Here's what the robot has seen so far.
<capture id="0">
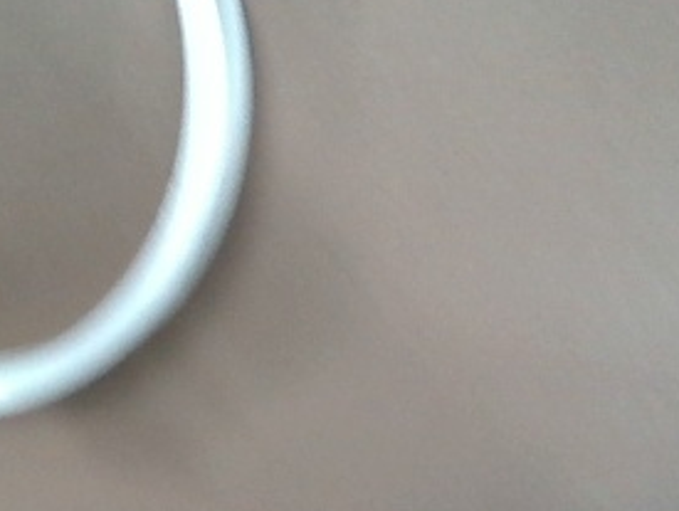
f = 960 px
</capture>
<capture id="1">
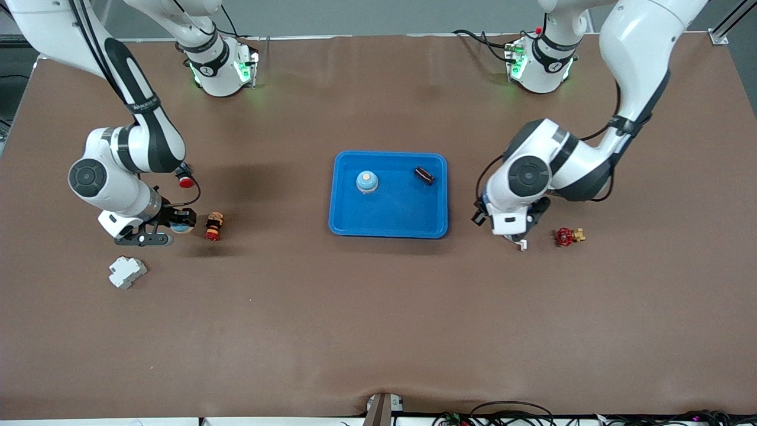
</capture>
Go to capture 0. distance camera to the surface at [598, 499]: 24cm
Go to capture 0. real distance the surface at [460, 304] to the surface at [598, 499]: 6cm
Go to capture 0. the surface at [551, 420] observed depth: 24cm
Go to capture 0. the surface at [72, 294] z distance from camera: 26cm
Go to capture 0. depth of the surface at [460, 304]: 24cm
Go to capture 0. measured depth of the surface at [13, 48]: 25cm
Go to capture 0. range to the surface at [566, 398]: 24cm
